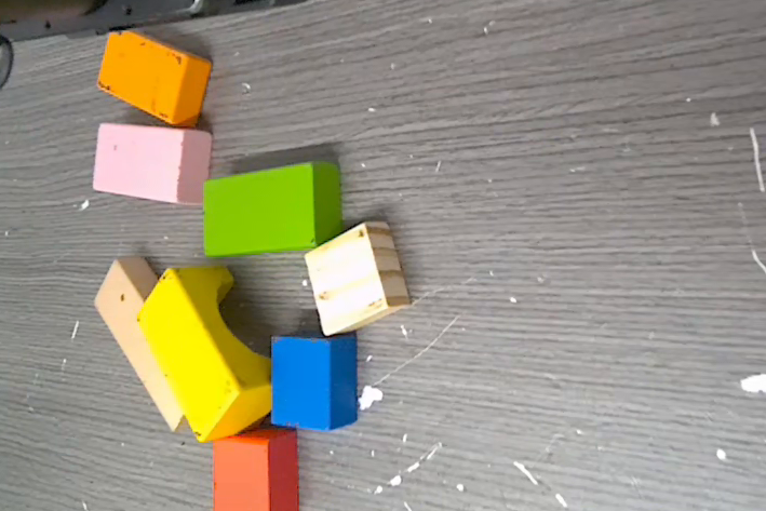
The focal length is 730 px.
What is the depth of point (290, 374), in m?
0.258
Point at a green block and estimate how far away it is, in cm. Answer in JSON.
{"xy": [265, 209], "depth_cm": 27.4}
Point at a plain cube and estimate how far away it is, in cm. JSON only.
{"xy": [308, 362], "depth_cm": 25.5}
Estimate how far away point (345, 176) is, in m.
0.274
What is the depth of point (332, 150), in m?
0.279
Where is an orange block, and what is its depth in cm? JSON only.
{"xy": [150, 74], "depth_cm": 31.6}
